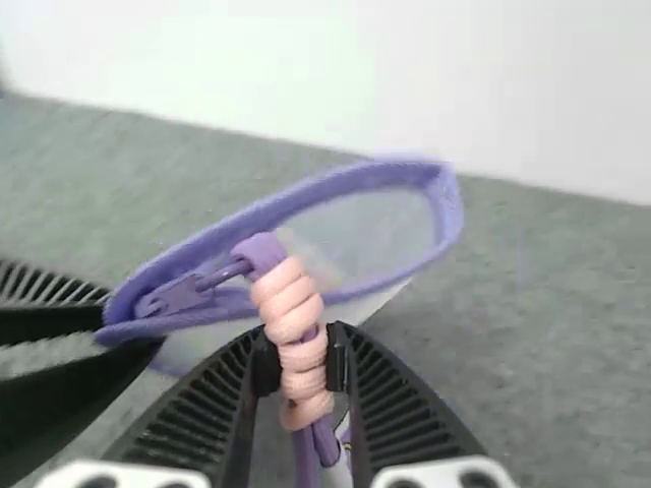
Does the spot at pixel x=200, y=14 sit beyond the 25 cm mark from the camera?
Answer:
yep
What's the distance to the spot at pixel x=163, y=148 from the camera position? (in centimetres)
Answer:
46.9 cm
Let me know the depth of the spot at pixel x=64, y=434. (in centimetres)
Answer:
11.8 cm
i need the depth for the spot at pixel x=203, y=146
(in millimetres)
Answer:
477 mm
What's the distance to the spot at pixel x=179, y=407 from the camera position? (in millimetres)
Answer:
89 mm
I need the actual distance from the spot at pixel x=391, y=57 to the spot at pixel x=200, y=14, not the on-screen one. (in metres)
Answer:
0.185 m
